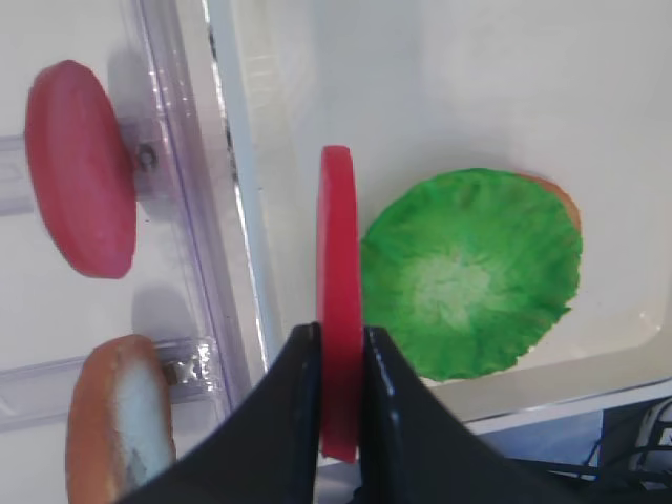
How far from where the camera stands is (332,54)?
9.23 inches

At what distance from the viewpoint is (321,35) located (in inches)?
9.10

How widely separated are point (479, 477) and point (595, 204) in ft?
0.842

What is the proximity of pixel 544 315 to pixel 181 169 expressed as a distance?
0.201m

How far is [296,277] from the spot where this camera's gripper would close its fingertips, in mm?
151

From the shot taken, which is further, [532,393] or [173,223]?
[532,393]

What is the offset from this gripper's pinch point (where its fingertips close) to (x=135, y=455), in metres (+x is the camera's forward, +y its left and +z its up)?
(0.080, 0.079, -0.060)

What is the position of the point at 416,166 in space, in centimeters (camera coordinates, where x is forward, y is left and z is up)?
(25.8, -4.0, 3.1)

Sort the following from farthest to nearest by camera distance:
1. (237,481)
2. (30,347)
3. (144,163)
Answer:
(30,347), (144,163), (237,481)

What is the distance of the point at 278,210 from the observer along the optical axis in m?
0.256

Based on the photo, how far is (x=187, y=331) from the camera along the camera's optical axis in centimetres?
27.0

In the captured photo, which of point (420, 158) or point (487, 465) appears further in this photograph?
point (420, 158)

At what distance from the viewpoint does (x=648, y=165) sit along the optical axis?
0.917 feet

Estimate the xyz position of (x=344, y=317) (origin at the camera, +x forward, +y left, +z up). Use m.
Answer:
(0.103, -0.002, -0.018)

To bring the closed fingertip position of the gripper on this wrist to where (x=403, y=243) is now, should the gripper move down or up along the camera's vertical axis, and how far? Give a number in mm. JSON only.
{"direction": "up", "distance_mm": 21}

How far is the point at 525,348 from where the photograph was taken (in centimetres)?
28.3

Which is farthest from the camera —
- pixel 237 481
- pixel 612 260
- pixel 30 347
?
pixel 612 260

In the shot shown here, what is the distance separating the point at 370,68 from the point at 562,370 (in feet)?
0.708

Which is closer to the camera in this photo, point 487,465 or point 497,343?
point 487,465

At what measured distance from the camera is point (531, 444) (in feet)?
2.127

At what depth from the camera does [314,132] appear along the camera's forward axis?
246 mm

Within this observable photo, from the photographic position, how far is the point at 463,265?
258 mm

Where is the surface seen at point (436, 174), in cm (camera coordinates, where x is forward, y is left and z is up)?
(26.2, -5.0, 2.7)

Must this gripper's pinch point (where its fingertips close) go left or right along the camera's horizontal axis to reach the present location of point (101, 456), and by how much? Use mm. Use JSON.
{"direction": "left", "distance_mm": 85}

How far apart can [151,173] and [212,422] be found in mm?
144

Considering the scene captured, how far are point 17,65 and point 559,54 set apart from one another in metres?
0.243

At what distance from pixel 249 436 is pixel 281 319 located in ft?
0.673
